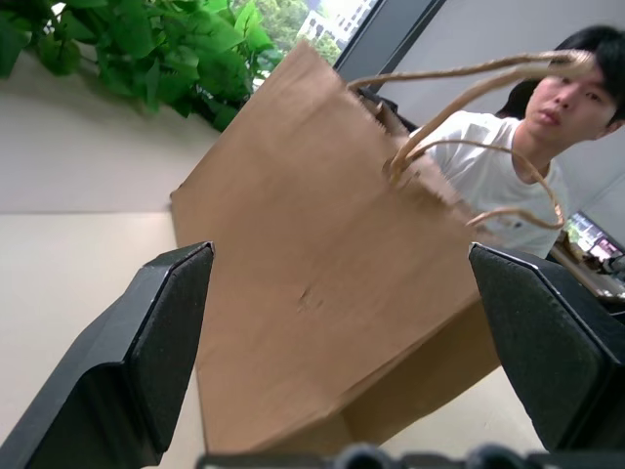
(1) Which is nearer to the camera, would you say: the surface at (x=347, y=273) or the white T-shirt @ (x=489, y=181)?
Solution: It looks like the surface at (x=347, y=273) is nearer.
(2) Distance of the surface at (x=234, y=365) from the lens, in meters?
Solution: It's about 0.190 m away.
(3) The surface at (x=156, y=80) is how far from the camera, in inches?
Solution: Close to 14.1 in.
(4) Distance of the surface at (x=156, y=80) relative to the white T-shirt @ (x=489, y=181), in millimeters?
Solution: That's roughly 766 mm.
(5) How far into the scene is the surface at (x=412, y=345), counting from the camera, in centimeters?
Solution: Depth: 14.1 cm.
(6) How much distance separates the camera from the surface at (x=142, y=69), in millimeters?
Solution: About 355 mm from the camera.
